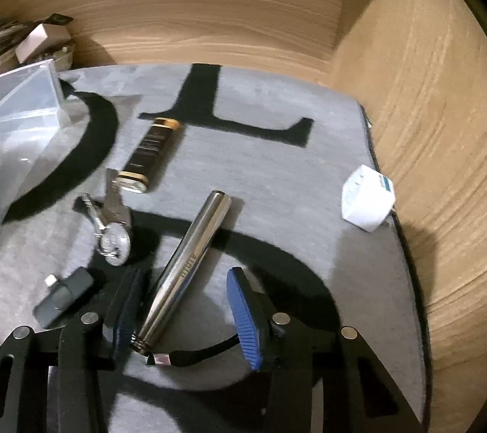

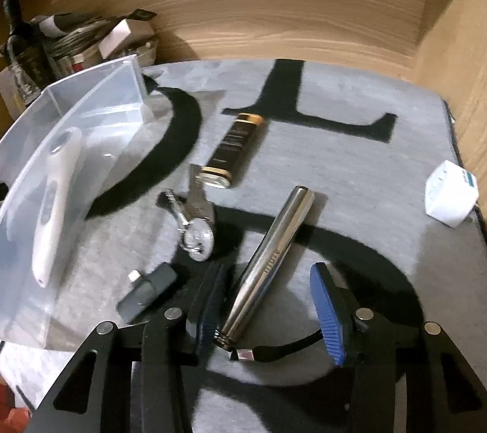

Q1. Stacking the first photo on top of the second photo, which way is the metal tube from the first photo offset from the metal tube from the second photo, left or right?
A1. left

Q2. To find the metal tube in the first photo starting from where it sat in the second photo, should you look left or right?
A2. left

